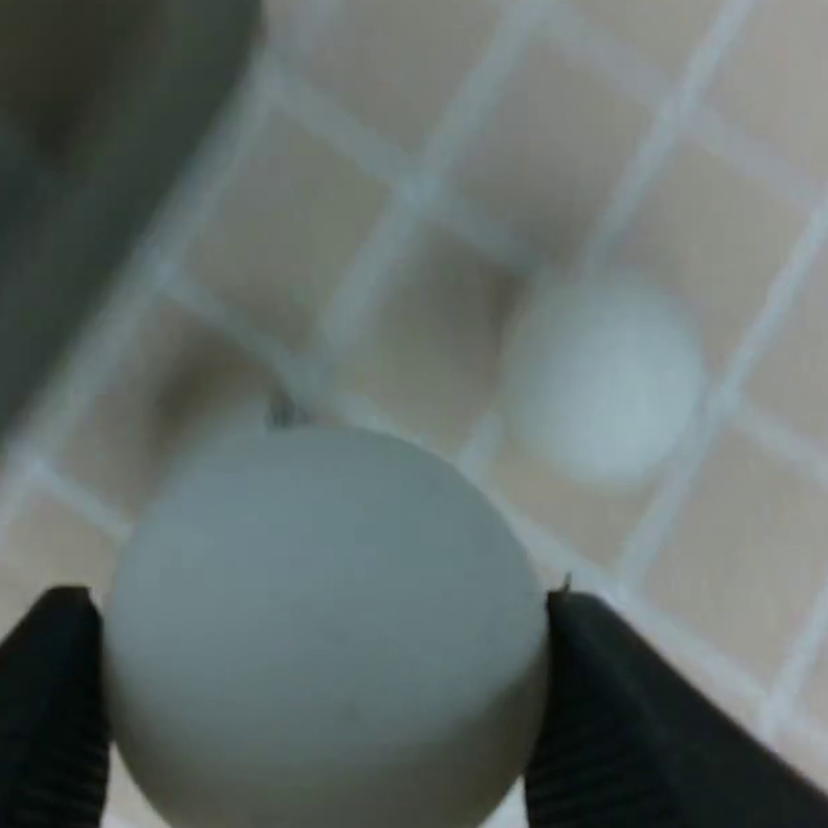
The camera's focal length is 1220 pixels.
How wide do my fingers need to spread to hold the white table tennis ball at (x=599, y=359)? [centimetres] 4.4 cm.
